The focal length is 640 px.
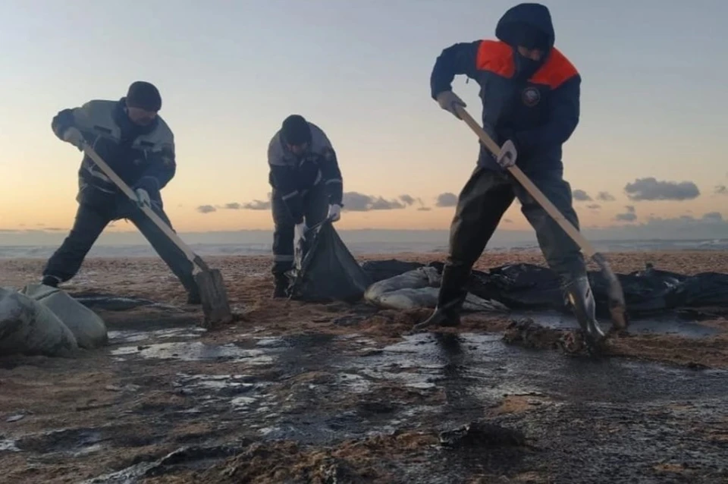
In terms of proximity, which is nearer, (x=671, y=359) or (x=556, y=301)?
(x=671, y=359)

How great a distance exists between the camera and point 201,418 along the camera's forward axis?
2480 mm

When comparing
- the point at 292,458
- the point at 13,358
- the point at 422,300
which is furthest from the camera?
the point at 422,300

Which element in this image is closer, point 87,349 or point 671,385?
point 671,385

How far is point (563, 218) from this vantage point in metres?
3.90

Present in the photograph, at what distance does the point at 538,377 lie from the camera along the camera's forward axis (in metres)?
3.09

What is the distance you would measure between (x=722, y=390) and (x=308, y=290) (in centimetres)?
407

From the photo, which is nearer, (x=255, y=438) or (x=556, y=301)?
(x=255, y=438)

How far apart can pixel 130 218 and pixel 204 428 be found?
4667 mm

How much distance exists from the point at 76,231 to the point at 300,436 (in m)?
4.87

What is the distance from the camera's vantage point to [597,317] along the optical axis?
17.4 ft

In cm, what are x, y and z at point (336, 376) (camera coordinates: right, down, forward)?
(-14, 66, 315)

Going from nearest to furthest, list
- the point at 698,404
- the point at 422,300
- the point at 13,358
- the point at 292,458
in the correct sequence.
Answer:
1. the point at 292,458
2. the point at 698,404
3. the point at 13,358
4. the point at 422,300

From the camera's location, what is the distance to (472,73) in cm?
435

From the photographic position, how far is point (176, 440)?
2.20m

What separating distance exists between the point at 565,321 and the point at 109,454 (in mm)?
3916

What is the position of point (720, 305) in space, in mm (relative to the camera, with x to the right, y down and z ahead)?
(3103, 552, 5574)

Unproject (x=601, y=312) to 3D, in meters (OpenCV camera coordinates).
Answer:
(1.99, 0.59, 5.35)

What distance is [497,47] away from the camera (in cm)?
418

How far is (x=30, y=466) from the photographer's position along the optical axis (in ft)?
6.48

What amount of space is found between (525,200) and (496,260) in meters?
10.1

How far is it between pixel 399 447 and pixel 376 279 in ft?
15.8

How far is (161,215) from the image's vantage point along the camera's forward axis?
6.55 metres
